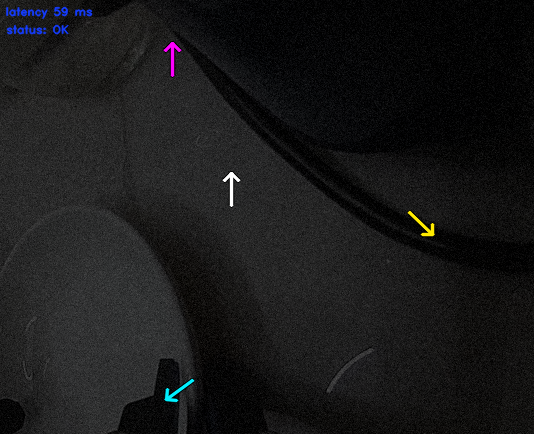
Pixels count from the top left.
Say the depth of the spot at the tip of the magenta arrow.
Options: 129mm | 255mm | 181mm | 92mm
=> 181mm
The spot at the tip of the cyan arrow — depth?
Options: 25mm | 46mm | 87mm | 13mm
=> 87mm
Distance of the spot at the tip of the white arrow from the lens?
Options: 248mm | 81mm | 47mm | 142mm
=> 142mm
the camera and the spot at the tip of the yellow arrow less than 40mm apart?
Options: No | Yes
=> No
